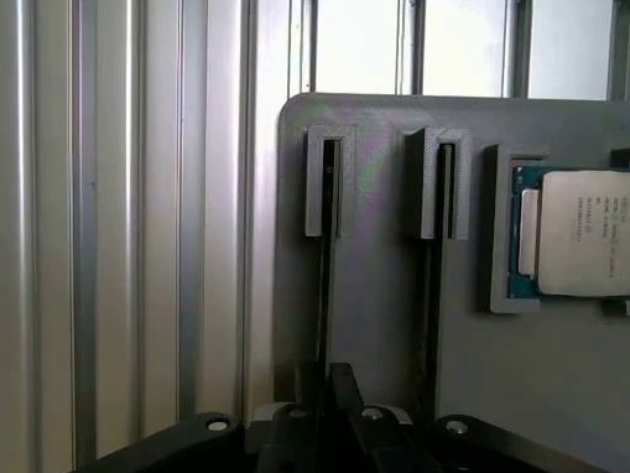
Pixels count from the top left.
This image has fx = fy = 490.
1. How far from the camera would you say the grey holder at (582,406) is?
18 cm
2. At what distance from the camera does the spot at pixel (104,160) appear?
17 cm
3. Checking: how far is the ram at (324,284) from my camera right now?
17 cm
4. Please determine how far apart the ram at (324,284) and the grey holder at (582,406) are.
11 cm
5. what is distance of the spot at pixel (426,56) to the camera
18 cm
